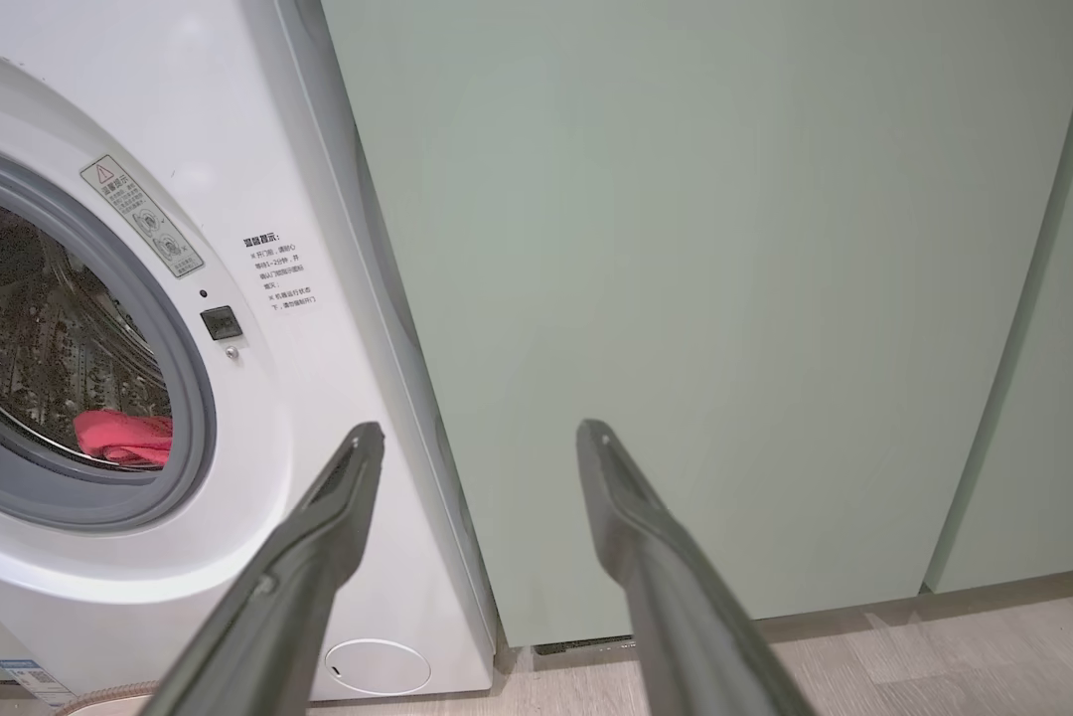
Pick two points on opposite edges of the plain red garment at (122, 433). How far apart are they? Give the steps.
Actual size ≈ 5.3 cm
Opposite edges: (119, 463), (124, 414)
Size in the image = sqrt((124 - 119)^2 + (463 - 414)^2) = 49 px
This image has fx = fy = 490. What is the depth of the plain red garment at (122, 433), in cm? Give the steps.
Depth = focal length * actual size / size in the image = 490 * 5.3 / 49 = 53.0 cm
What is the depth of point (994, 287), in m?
0.321
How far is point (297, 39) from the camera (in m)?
0.262
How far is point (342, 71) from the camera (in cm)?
26.4
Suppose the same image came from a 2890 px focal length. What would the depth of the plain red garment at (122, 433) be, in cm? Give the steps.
Depth = focal length * actual size / size in the image = 2890 * 5.3 / 49 = 312.6 cm
